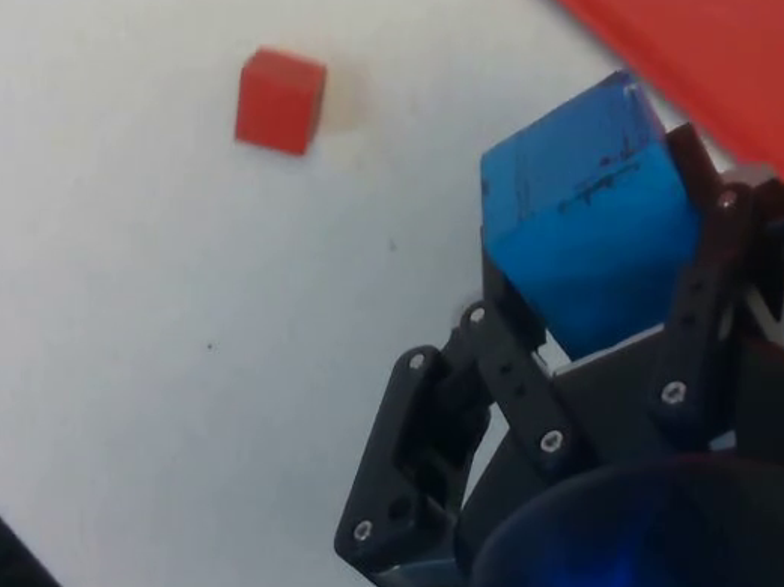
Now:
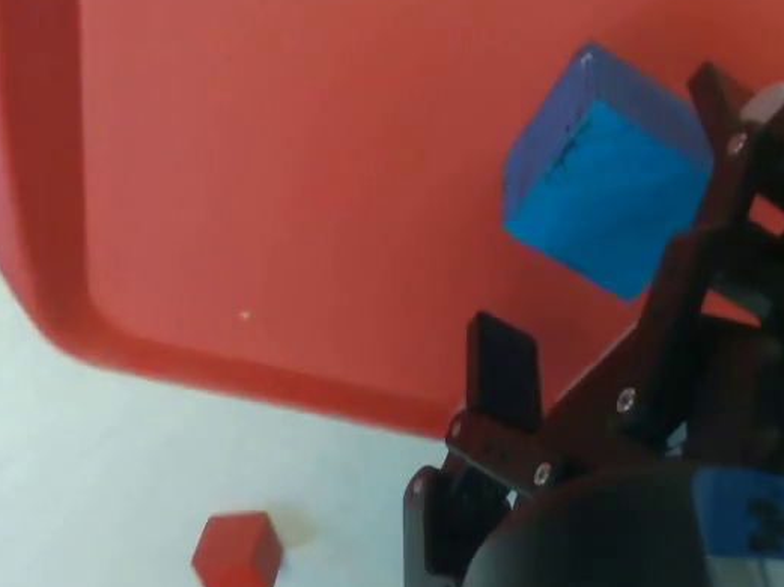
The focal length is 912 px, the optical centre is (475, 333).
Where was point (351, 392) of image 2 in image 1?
out of view
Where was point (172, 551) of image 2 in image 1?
[190, 80]
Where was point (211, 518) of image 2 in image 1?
[264, 48]
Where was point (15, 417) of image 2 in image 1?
out of view
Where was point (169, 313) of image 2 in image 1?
out of view
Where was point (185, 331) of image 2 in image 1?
out of view
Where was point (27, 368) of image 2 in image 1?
out of view
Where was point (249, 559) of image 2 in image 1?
[309, 91]
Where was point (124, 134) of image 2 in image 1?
out of view
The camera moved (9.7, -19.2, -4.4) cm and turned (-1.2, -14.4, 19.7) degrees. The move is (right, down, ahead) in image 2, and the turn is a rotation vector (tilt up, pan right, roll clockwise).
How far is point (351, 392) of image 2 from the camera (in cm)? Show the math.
In image 1: out of view, so can't triangulate
Depth ≈ 37.9 cm
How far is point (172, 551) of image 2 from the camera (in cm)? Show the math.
In image 1: (190, 80)
Lens distortion: small
Corrected for the turn = (190, 80) rotated by (1.2, 14.4, -19.7) degrees = (356, 142)
Shift in y = 142 - 551 = -409 px
Pixels from centre = 142 - 333 = -191 px
Depth = (focal length × move down - pixels from centre × move ahead) / shift = (912 × (-19.2) - (-191) × (-4.4)) / (-409) = (-17510.4 - 840.4) / (-409) = -18350.8 / (-409) = 44.9 cm
